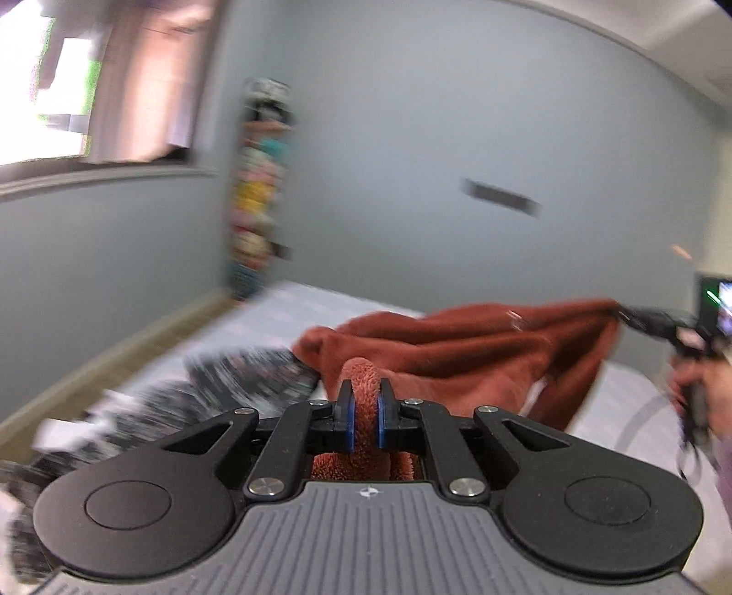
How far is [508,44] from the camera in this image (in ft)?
4.82

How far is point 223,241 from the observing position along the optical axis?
1992mm

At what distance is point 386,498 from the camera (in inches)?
2.33

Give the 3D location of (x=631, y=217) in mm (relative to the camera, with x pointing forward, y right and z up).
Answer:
(1583, 1605, 540)

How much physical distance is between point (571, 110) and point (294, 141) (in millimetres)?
1724

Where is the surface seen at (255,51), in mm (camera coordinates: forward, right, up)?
(1591, -700, 1568)

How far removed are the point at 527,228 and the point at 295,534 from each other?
79.39 inches

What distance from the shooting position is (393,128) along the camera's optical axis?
180.0cm

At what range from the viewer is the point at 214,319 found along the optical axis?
1940 millimetres

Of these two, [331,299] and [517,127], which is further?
[517,127]

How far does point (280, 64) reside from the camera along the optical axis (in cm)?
180.2

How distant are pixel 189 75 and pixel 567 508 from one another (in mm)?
2141

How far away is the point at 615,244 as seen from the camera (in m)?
1.66

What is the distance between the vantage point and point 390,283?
2.05m

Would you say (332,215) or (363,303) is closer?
(363,303)

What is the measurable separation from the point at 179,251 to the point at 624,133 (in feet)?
8.87

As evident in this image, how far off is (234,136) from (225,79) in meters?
0.37

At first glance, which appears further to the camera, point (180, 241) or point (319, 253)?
point (319, 253)

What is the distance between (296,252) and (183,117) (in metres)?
1.13

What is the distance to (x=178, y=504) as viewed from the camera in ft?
0.16

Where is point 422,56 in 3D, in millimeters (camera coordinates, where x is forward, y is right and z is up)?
(1619, 313, 1483)
